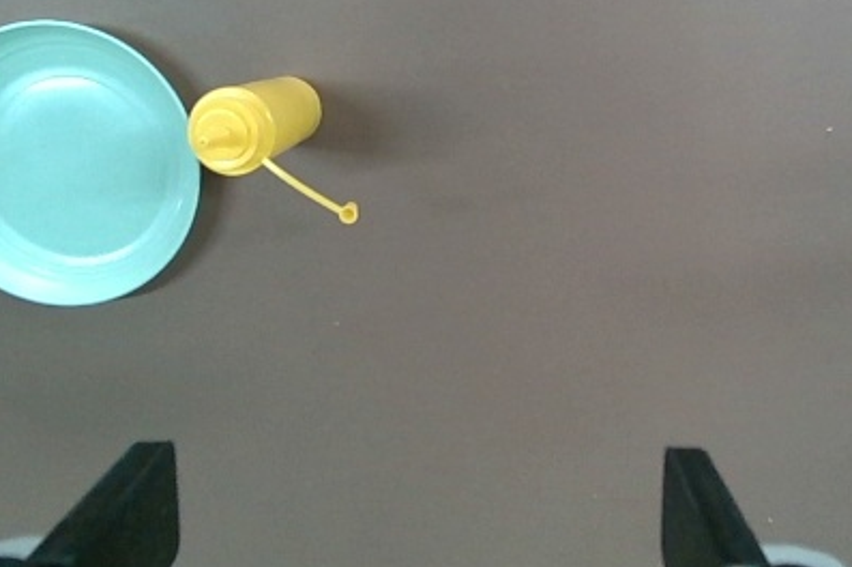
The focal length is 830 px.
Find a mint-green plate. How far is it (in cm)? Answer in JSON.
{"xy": [54, 160], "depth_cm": 58.6}
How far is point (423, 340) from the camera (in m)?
0.61
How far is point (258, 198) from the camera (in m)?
0.59
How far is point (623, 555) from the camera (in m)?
0.64
